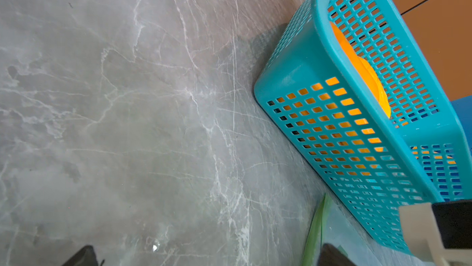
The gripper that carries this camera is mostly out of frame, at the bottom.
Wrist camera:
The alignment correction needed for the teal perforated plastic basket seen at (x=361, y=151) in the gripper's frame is 13.8 cm to the right and 2.2 cm down.
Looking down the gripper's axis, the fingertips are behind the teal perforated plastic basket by 11.2 cm.
